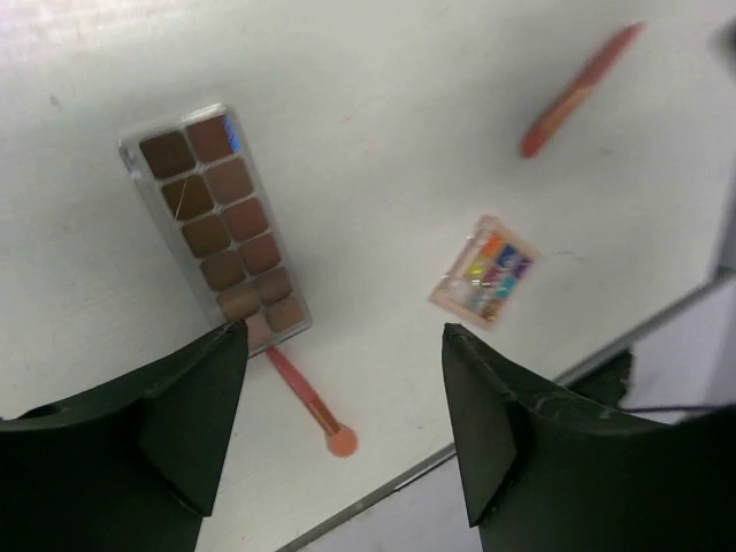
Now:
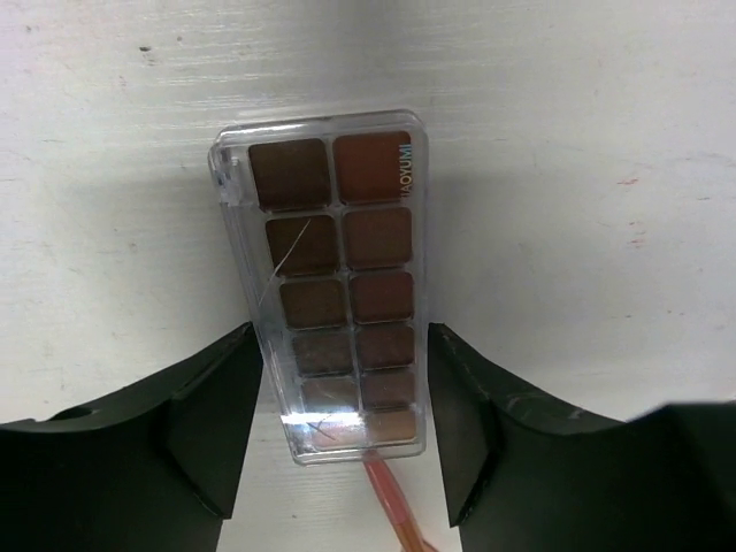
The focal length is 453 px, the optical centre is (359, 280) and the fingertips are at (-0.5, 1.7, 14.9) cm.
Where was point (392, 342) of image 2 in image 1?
[264, 249]
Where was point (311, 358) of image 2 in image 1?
[216, 275]
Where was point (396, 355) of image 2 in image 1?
[269, 258]
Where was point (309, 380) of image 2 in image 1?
[220, 293]
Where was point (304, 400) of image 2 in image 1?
[220, 309]
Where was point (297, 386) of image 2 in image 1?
[212, 299]
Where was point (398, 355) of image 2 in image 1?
[271, 257]
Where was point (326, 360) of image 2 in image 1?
[226, 274]
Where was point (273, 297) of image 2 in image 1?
[179, 237]
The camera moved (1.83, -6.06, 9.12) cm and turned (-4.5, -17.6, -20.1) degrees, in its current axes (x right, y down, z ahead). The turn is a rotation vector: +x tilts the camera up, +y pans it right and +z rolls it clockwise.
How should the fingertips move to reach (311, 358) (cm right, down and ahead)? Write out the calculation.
Same point in image 1: (216, 275)
Lens distortion: small
With the camera's turn undone = (216, 275) rotated by (4.5, 17.6, 20.1) degrees = (373, 217)
Shift in y = 217 - 358 = -141 px
Pixels from centre = 217 - 280 = -63 px
Depth = (focal length * move down - pixels from centre * move ahead) / shift = (453 * (-6.06) - (-63) * 9.12) / (-141) = (-2745.18 - (-574.56)) / (-141) = -2170.62 / (-141) = 15.4 cm
Right of the camera = (x - centre x) * depth / focal length = (311 - 359) * 15.4 / 453 = -1.6 cm
Down from the camera = (y - centre y) * depth / focal length = (358 - 280) * 15.4 / 453 = 2.7 cm
From the fingertips = (right, down, depth) - fingertips = (-1.6, 2.7, 15.4) - (-0.5, 1.7, 14.9) = (-1.1, 1.0, 0.5) cm
Between the fingers? maybe
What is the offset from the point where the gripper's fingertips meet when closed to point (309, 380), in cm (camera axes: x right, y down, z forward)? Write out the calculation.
Same point in image 1: (220, 293)
Lens distortion: small
With the camera's turn undone = (220, 293) rotated by (4.5, 17.6, 20.1) degrees = (370, 235)
Shift in y = 235 - 380 = -145 px
Pixels from centre = 235 - 280 = -45 px
Depth = (focal length * move down - pixels from centre * move ahead) / shift = (453 * (-6.06) - (-45) * 9.12) / (-145) = (-2745.18 - (-410.4)) / (-145) = -2334.78 / (-145) = 16.1 cm
Right of the camera = (x - centre x) * depth / focal length = (309 - 359) * 16.1 / 453 = -1.8 cm
Down from the camera = (y - centre y) * depth / focal length = (380 - 280) * 16.1 / 453 = 3.6 cm
From the fingertips = (right, down, depth) - fingertips = (-1.8, 3.6, 16.1) - (-0.5, 1.7, 14.9) = (-1.3, 1.9, 1.2) cm
Between the fingers? no
